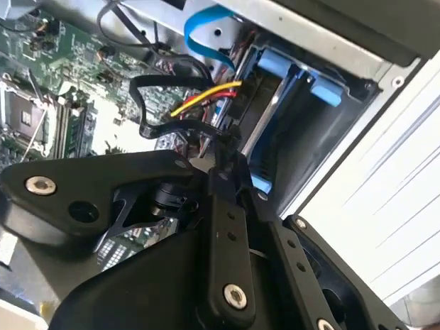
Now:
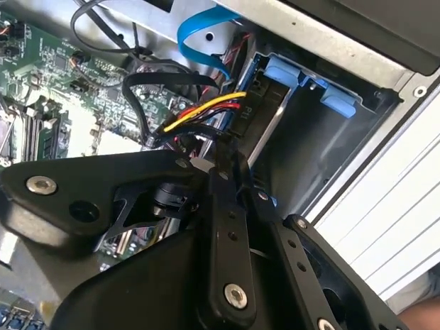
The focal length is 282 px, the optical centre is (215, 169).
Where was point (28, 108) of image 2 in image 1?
[60, 97]
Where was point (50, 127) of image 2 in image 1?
[77, 115]
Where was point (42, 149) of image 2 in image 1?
[70, 135]
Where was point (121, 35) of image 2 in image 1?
[143, 32]
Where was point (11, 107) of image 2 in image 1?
[45, 96]
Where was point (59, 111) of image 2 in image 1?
[87, 101]
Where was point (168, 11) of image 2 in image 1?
[181, 9]
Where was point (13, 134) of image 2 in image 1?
[46, 121]
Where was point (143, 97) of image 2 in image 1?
[160, 89]
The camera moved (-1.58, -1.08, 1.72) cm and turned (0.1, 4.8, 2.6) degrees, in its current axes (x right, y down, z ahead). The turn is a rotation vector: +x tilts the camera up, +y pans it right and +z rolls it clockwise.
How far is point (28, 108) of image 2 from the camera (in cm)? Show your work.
In image 1: (60, 97)
Lens distortion: small
With the camera's turn undone = (60, 97) rotated by (-0.1, -4.8, -2.6) degrees = (24, 102)
Parallax in y = 102 − 108 = -6 px, too small to triangulate
Estimated depth ≈ 29.8 cm
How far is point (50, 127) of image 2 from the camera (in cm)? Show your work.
In image 1: (77, 115)
Lens distortion: small
With the camera's turn undone = (77, 115) rotated by (-0.1, -4.8, -2.6) degrees = (44, 120)
Parallax in y = 120 − 127 = -7 px, too small to triangulate
Estimated depth ≈ 30.4 cm
